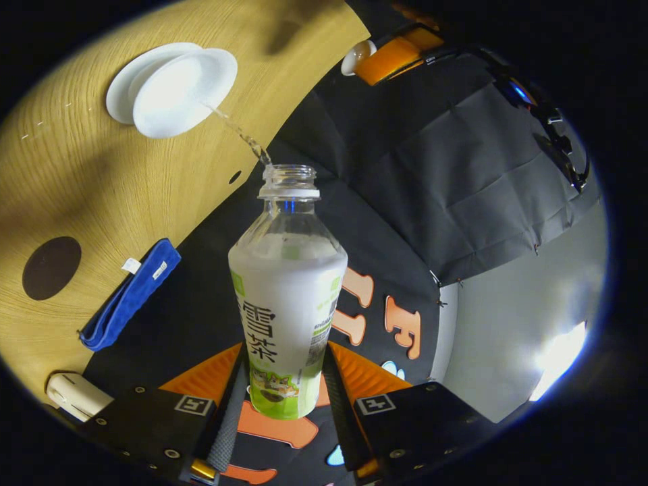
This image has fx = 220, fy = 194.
> What distance is the spot at pixel (432, 296) from the camera at? Tell me briefly.
It's roughly 110.8cm from the lens.
> Depth-wise, which is further back, the spot at pixel (269, 395) or the spot at pixel (184, 385)? Tell me briefly.
Looks like the spot at pixel (269, 395).
> For this image, determine the depth of the spot at pixel (202, 227). Tell me briefly.
It's 52.6cm away.
> What depth does the camera see the spot at pixel (192, 297) at? Tell me briefly.
The depth is 41.6cm.
> What's the camera's distance to the spot at pixel (279, 227)? Tell me briefly.
Maybe 9.2cm.
